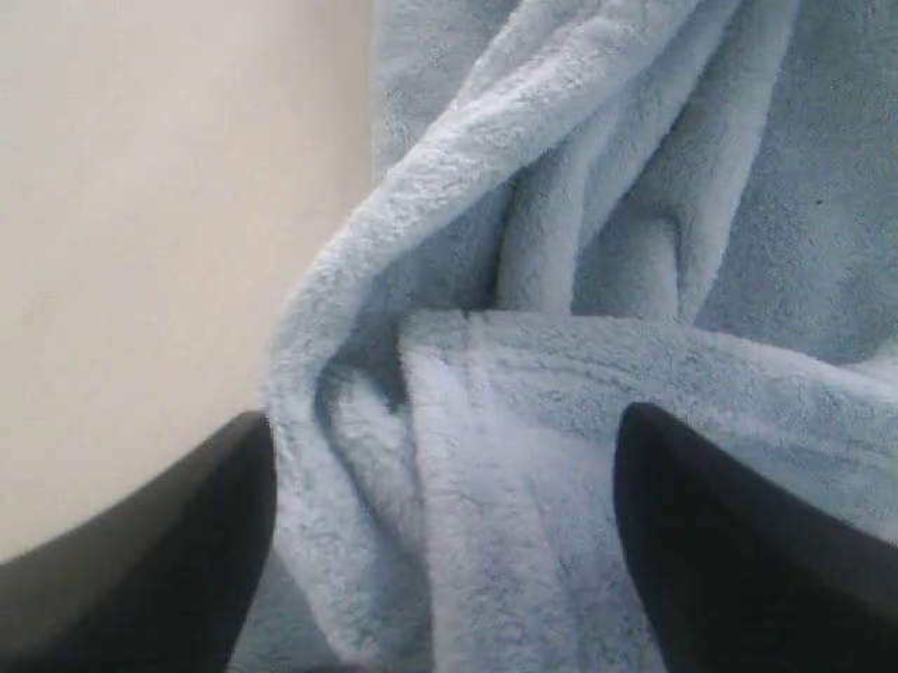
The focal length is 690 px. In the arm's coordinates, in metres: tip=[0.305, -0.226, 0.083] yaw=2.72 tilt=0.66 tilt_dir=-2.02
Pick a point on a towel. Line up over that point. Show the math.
Towel: pixel (632, 202)
Going straight down, the gripper lands at: (443, 503)
Error right in the picture ≈ 0.052 m
Error up in the picture ≈ 0.082 m
Picture right, in the arm's axes = (cos(yaw), sin(yaw)) = (cos(2.72), sin(2.72)) = (-0.912, 0.409)
Picture up, in the arm's axes = (-sin(yaw), cos(yaw)) = (-0.409, -0.912)
Move = error right * picture right + error up * picture up = 0.052 * (-0.912, 0.409) + 0.082 * (-0.409, -0.912) = (-0.081, -0.054) m
Target = tip + move = (0.305, -0.226) + (-0.081, -0.054) = (0.224, -0.280) m
Distance to move = sqrt((-0.081)^2 + (-0.054)^2) = 0.097 m
Lined up already (within 0.02 m)? 0.097 >= 0.02, so no
